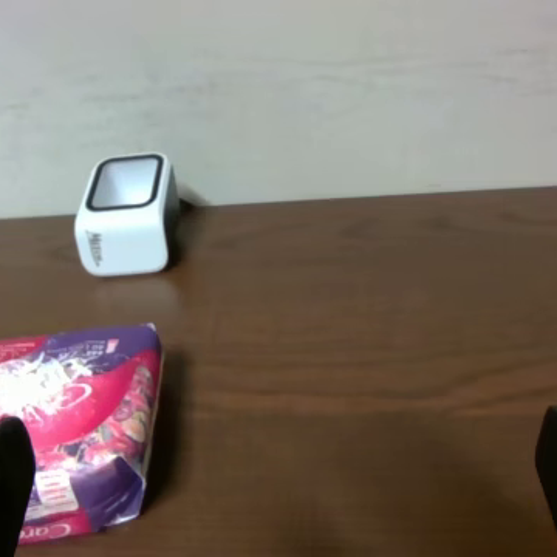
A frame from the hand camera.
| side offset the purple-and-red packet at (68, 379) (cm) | left by 11.5 |
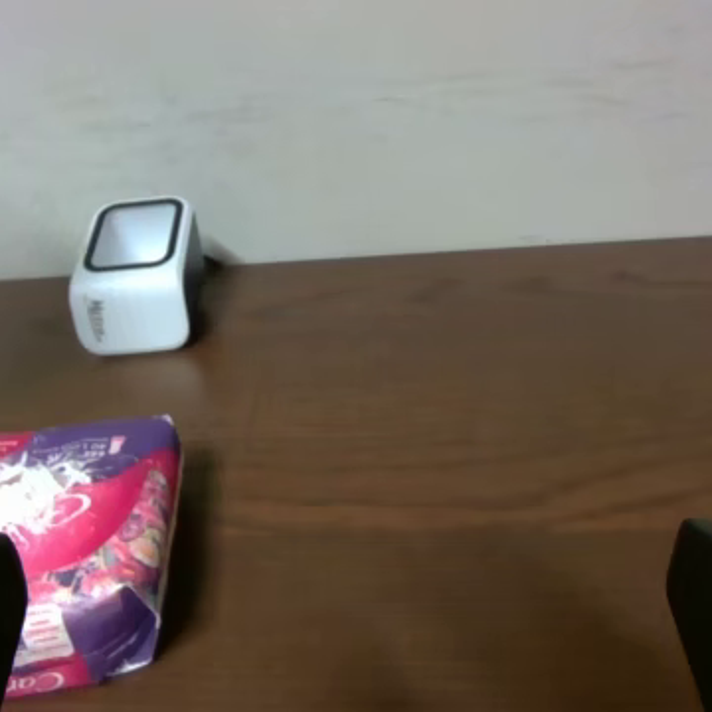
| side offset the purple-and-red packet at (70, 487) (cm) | left by 11.5 |
